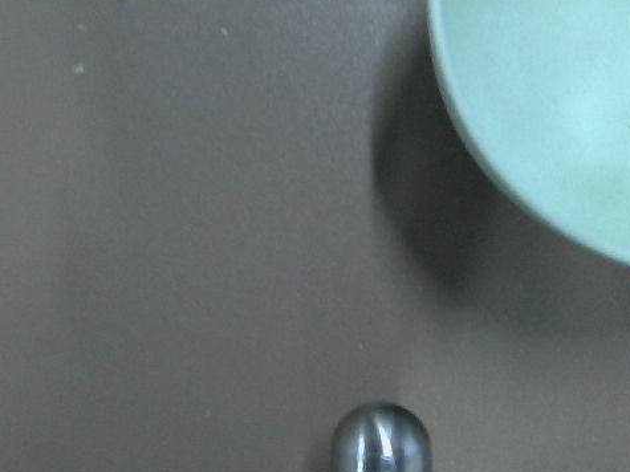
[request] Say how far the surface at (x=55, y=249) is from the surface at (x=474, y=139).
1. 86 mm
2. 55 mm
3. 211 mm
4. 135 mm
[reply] 4
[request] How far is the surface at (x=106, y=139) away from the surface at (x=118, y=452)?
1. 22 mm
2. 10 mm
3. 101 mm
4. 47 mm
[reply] 3
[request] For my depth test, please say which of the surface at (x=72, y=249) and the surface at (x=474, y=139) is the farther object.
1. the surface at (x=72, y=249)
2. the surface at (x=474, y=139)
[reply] 1
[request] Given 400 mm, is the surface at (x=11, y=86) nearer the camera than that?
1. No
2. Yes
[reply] 2
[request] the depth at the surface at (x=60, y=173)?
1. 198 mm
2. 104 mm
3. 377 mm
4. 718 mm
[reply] 1
